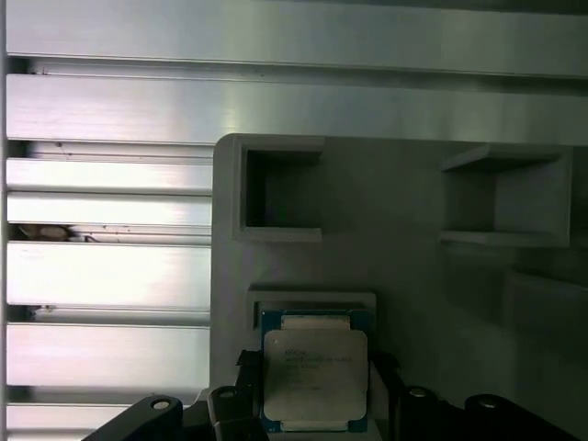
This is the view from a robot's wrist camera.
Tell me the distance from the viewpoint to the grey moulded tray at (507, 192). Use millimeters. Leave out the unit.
162
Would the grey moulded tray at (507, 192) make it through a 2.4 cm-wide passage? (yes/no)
No
